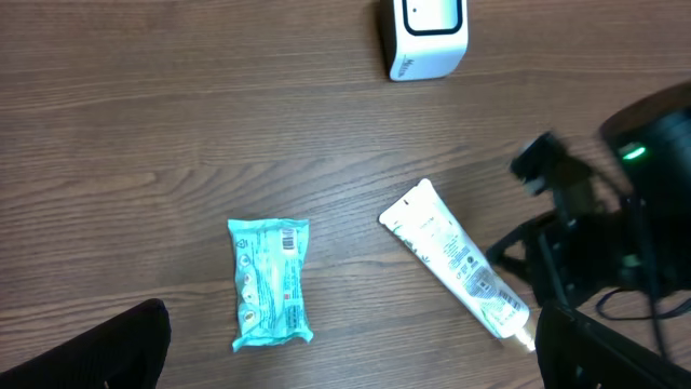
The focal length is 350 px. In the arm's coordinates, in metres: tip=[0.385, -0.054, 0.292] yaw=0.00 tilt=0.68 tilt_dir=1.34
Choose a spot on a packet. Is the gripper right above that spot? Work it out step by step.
Packet: at (270, 241)
Where the gripper would land: (297, 282)
Error right in the image: about -0.029 m
Error up in the image: about 0.042 m
Image right, in the arm's axes = (cos(yaw), sin(yaw)) = (cos(0.00), sin(0.00)) = (1.000, 0.000)
Image up, in the arm's axes = (-sin(yaw), cos(yaw)) = (0.000, 1.000)
Move = error right * image right + error up * image up = -0.029 * (1.000, 0.000) + 0.042 * (0.000, 1.000) = (-0.029, 0.042) m
Goal = tip + move = (0.385, -0.054) + (-0.029, 0.042) = (0.356, -0.012) m
Length of the move = sqrt((-0.029)^2 + 0.042^2) = 0.051 m
Lined up (within 0.02 m)? 0.051 >= 0.02, so no
